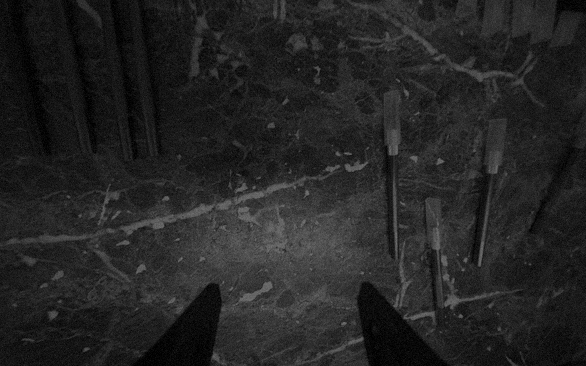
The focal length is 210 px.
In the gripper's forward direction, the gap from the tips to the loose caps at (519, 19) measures 15 centimeters.
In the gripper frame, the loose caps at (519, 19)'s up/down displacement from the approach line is 12 centimeters up.
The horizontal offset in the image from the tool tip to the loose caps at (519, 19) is 20 centimeters to the right.
